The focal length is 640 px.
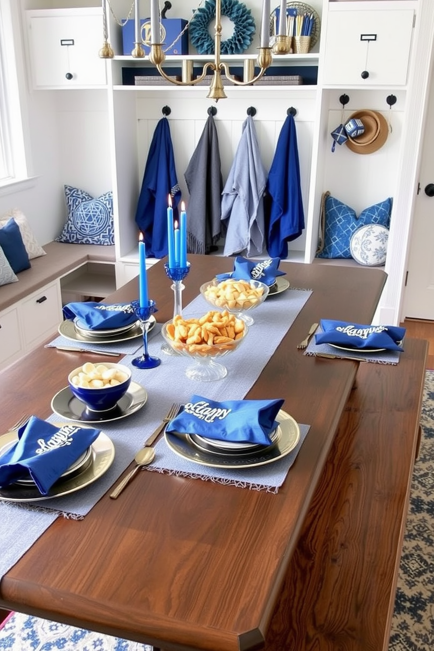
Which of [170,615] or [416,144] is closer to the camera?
[170,615]

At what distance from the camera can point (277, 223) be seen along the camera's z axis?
4.11 meters

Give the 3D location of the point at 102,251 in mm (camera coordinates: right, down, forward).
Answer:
(-770, -494, 4316)

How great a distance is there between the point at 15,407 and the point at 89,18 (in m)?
3.02

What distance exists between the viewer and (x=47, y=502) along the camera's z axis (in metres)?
1.26

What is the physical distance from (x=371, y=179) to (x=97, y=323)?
2700mm

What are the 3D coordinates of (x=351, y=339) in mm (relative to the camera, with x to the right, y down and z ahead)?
(405, 43, 1935)

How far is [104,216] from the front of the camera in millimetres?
4391

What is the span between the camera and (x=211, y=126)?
410 centimetres

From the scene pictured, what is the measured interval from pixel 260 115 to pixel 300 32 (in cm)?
57

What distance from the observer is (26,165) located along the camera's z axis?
412 cm

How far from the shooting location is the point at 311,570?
1604 mm

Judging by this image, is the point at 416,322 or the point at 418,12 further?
the point at 416,322

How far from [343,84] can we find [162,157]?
1.24m

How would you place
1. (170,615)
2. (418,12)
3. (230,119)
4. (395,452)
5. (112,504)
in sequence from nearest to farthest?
1. (170,615)
2. (112,504)
3. (395,452)
4. (418,12)
5. (230,119)

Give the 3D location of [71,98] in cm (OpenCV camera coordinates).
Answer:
(-99, -154, 437)

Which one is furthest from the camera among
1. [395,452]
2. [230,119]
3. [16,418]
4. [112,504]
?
[230,119]

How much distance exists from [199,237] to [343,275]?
1.63 m

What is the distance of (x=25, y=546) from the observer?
114 centimetres

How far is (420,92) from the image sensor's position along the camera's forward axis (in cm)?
349

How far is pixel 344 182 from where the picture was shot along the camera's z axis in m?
4.19

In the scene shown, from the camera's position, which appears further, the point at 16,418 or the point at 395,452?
the point at 395,452

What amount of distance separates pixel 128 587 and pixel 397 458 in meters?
1.17
